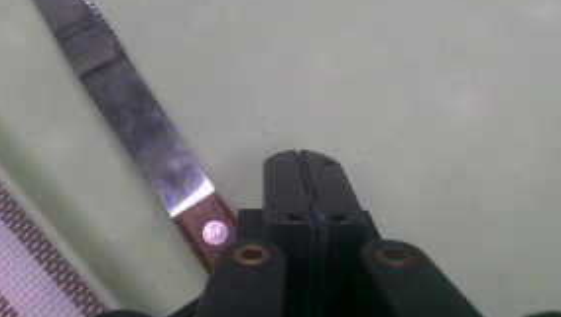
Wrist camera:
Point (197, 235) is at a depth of 9.5 cm.
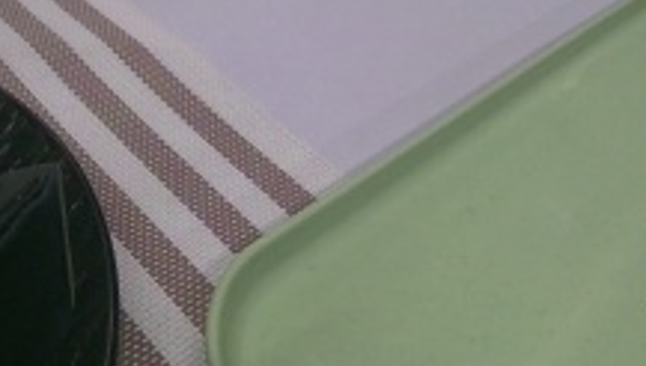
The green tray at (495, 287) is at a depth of 19.0 cm.
